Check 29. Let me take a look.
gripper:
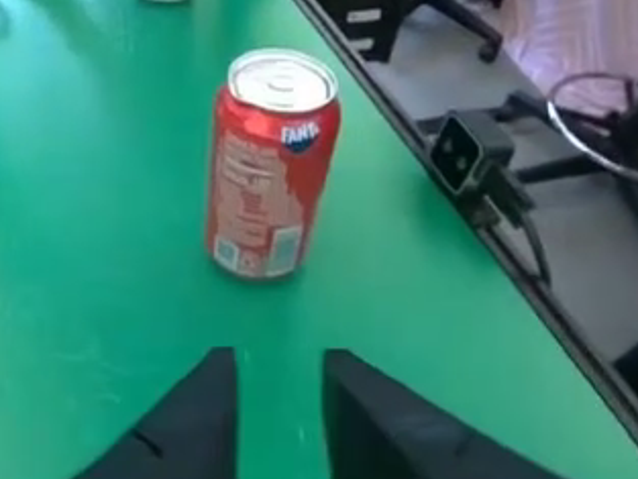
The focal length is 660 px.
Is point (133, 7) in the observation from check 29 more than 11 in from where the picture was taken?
Yes.
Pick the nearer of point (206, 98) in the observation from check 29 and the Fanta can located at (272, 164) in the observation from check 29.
The Fanta can located at (272, 164) in the observation from check 29.
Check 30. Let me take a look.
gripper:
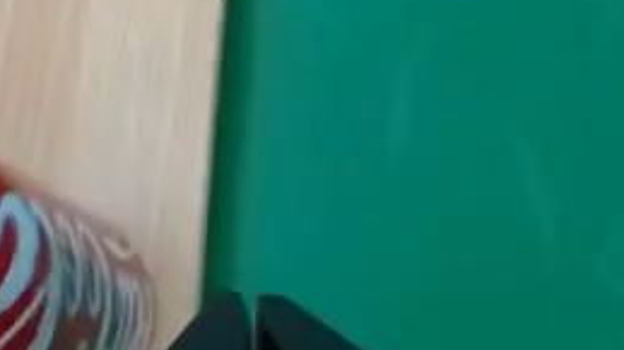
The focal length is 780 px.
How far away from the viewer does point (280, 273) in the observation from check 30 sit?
11.1 in.
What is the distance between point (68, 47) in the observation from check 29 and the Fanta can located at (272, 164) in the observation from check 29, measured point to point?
14.4 in.
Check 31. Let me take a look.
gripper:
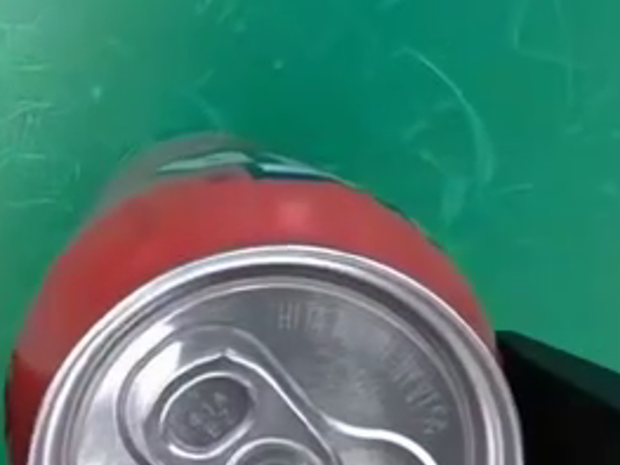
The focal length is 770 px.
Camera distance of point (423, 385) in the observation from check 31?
3.9 in.
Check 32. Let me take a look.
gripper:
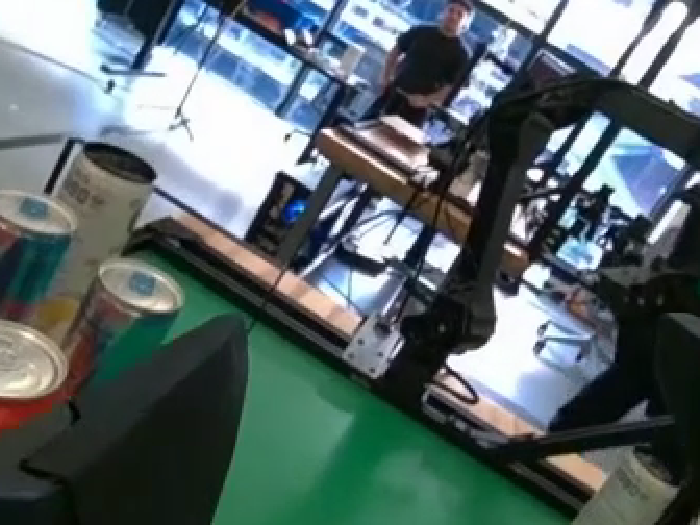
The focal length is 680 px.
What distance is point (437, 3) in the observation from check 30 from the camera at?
12.0 in.
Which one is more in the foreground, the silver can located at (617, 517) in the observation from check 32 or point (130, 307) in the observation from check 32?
Point (130, 307) in the observation from check 32.
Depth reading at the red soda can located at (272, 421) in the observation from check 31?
3.7 in.
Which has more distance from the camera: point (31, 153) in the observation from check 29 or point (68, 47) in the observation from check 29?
Point (68, 47) in the observation from check 29.
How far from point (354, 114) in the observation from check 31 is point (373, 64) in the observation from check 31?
0.6 in.
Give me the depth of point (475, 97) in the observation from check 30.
11.7 in.
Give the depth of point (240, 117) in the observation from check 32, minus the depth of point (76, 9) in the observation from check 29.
153.5 in.
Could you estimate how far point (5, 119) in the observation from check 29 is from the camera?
20.0 in.
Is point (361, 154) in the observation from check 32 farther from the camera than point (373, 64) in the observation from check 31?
Yes.
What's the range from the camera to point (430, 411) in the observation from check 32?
33.1 in.
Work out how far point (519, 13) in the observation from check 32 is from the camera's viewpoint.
169.7 in.
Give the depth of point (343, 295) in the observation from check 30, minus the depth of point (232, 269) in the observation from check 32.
-24.7 in.
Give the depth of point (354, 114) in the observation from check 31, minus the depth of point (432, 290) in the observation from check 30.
-2.6 in.
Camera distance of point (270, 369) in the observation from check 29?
15.4 in.
